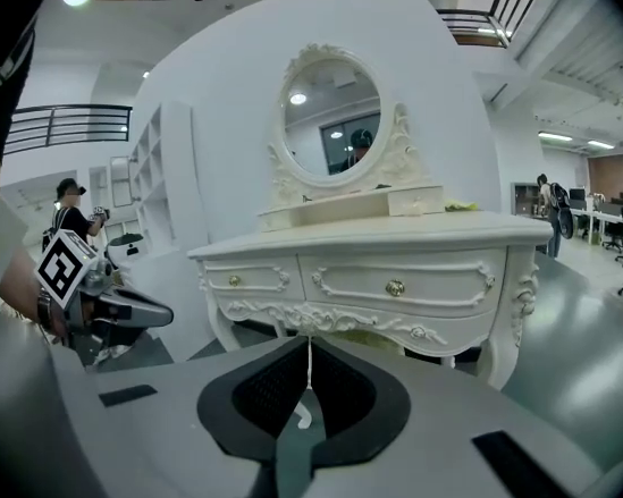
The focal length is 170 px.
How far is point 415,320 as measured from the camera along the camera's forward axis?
0.880ft

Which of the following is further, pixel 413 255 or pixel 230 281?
pixel 230 281

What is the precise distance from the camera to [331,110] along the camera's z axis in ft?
2.023

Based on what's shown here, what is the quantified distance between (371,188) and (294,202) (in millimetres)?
334

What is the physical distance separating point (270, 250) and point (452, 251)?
35.2 centimetres

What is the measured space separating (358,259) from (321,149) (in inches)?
22.70

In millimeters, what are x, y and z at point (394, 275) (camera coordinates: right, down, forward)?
(140, 44, 275)

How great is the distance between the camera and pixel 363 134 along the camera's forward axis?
23.06 inches

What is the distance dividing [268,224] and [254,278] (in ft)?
1.126

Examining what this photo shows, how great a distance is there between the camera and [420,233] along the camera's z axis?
0.238 meters

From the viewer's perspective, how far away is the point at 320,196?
2.268ft

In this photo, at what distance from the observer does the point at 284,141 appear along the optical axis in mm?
714

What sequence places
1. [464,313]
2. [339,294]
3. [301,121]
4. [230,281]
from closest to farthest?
1. [464,313]
2. [339,294]
3. [230,281]
4. [301,121]

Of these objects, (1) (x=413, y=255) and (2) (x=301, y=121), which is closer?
(1) (x=413, y=255)

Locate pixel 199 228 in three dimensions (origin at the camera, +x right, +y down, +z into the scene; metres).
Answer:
(-0.772, -0.140, 1.072)

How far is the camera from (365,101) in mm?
545

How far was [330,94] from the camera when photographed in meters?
0.596

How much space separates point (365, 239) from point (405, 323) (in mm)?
173

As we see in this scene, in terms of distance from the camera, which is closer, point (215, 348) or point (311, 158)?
point (311, 158)

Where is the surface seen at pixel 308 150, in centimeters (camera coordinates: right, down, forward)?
(-1.6, -42.8, 69.2)

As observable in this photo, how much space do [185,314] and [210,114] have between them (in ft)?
4.328

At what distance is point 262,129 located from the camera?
74.7cm

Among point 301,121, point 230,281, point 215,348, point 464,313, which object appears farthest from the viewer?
point 215,348
